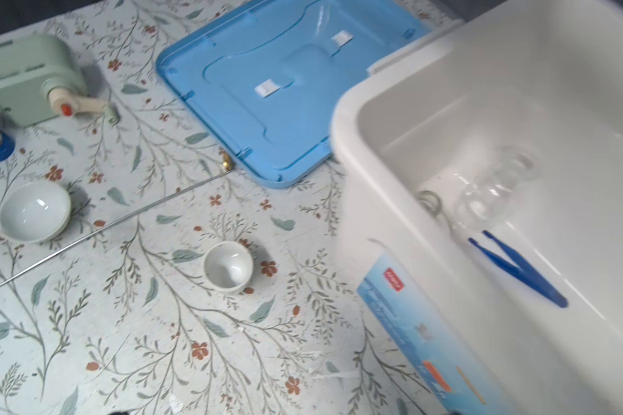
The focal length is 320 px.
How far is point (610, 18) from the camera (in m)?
0.220
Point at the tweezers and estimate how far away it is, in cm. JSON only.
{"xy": [524, 272], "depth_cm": 32.1}
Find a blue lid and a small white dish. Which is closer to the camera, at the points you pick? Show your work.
Blue lid: at (263, 71), depth: about 41.4 cm
Small white dish: at (34, 214), depth: about 31.7 cm
Comparison: 31.7 < 41.4
Closer to the camera: small white dish
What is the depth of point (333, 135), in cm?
16.9
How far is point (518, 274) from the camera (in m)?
0.322
